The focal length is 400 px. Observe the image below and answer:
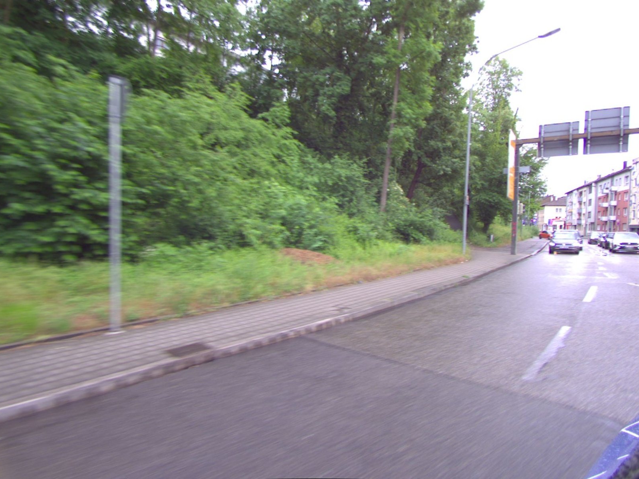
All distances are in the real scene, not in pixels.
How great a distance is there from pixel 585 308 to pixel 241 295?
6.60 meters

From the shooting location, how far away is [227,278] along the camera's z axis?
309 inches

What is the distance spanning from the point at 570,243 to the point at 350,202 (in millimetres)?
17155

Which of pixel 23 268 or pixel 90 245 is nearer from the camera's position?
pixel 23 268

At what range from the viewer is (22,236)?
6804 millimetres

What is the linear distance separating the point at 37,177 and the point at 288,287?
188 inches

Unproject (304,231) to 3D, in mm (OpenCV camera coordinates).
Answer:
(-479, -242, 12837)

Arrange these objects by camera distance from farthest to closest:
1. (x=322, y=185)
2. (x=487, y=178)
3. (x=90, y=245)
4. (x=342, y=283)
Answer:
(x=487, y=178)
(x=322, y=185)
(x=342, y=283)
(x=90, y=245)

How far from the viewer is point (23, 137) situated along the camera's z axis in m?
6.83

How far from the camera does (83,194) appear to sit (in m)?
6.59

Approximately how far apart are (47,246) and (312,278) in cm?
501

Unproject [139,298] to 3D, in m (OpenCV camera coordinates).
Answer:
(-2.83, 0.89, 6.24)

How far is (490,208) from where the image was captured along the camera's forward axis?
3196 centimetres

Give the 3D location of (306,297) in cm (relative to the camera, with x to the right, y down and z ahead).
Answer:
(-26, 109, 781)

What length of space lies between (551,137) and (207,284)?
866 inches

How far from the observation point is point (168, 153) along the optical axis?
8.89 metres

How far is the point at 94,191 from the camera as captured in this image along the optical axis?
6.84m

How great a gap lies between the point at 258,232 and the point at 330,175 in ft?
25.9

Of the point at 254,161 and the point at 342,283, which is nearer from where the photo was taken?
the point at 342,283

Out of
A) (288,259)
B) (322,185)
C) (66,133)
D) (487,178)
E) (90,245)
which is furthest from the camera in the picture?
(487,178)

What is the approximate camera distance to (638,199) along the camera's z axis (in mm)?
71832

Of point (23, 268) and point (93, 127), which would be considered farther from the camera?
point (93, 127)

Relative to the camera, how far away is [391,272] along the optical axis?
11.4m
